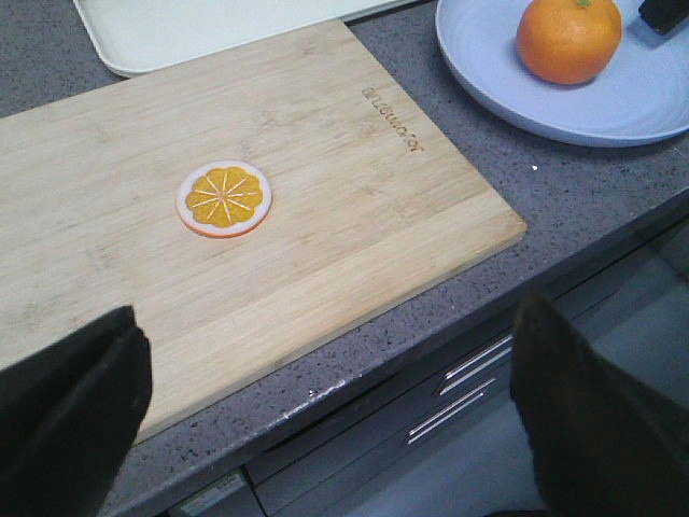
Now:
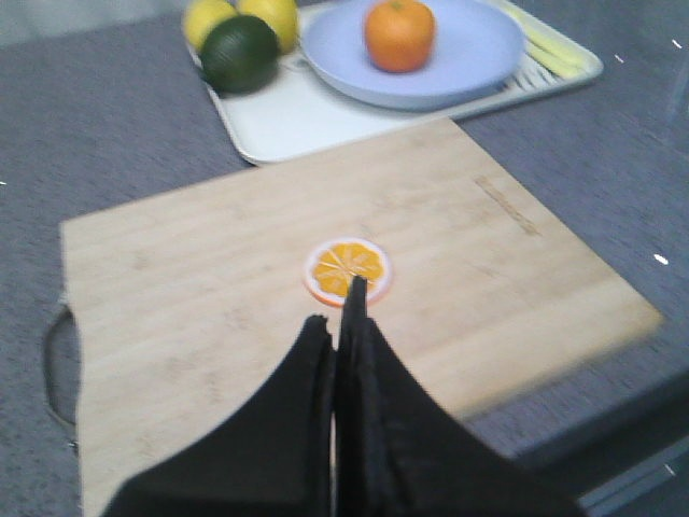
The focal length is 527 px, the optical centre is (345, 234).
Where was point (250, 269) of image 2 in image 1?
[116, 200]
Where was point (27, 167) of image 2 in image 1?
out of view
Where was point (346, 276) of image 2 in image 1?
[223, 204]
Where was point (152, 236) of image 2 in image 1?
[1, 166]
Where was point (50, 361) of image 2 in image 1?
out of view
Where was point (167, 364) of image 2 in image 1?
[26, 310]
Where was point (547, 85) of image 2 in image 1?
out of view
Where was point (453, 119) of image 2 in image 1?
[344, 20]
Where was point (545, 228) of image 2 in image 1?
[427, 143]
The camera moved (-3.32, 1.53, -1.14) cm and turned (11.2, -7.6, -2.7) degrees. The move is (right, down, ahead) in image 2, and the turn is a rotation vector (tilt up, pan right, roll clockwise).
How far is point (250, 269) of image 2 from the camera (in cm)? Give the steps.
Match in image 1: (116, 200)
Lens distortion: small
With the camera's turn undone = (116, 200) rotated by (-11.2, 7.6, 2.7) degrees = (194, 294)
Shift in x = 194 - 250 = -56 px
Pixels from centre = 194 - 345 = -151 px
Depth = (focal length * move right - pixels from centre * move ahead) / shift = (527 * (-3.32) - (-151) * (-1.14)) / (-56) = (-1749.64 - 172.14) / (-56) = -1921.78 / (-56) = 34.3 cm
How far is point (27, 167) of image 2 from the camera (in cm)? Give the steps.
Match in image 1: out of view, so can't triangulate
Estimated depth ≈ 46.4 cm
